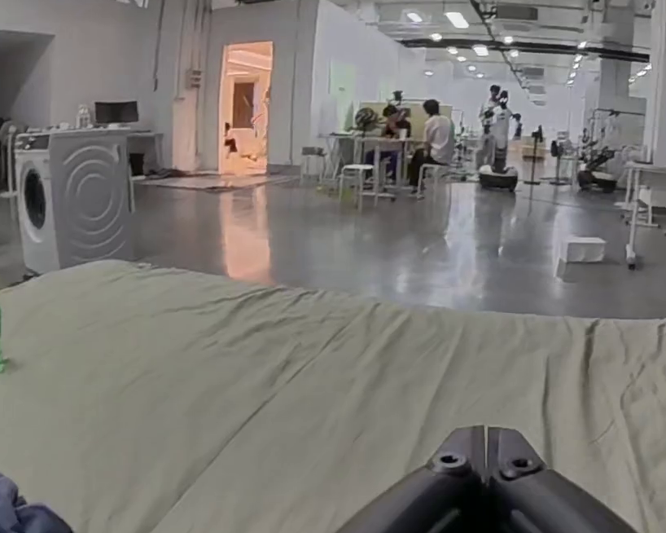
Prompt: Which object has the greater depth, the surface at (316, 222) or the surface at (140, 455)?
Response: the surface at (316, 222)

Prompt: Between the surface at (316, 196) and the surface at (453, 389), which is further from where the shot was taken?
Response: the surface at (316, 196)

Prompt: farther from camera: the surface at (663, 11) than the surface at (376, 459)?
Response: yes

